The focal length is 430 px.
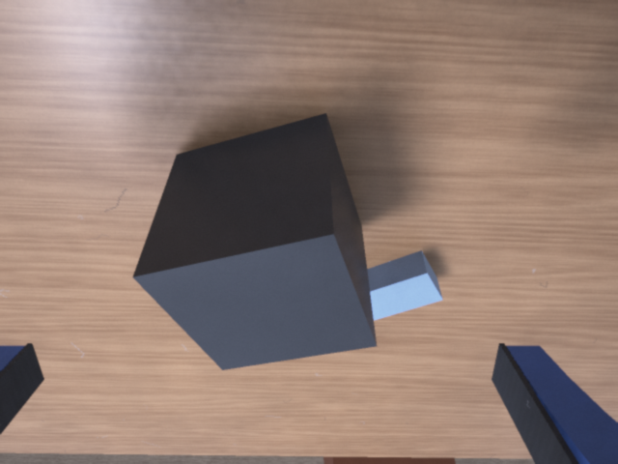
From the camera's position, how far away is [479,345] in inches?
7.36

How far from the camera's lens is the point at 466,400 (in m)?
0.228

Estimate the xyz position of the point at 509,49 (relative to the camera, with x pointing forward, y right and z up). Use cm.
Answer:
(9.5, 4.4, 4.0)

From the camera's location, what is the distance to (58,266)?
0.485 ft

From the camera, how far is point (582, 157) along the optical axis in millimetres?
116

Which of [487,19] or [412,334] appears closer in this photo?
[487,19]

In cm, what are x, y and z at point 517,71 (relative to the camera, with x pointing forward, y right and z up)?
(9.9, 4.8, 3.7)

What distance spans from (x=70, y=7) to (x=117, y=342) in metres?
0.138

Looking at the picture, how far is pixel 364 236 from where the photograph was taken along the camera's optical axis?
0.138 meters

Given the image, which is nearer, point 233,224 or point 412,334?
point 233,224

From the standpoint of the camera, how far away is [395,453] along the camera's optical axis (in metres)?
0.289

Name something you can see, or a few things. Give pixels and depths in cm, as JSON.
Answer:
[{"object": "block", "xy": [262, 248], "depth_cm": 8.0}]

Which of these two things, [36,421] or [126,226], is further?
[36,421]

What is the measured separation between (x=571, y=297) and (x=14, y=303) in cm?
21.0

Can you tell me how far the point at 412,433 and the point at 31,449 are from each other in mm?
245

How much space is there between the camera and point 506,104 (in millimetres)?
105

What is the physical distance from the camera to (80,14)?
0.090 metres

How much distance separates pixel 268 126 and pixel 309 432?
212 millimetres
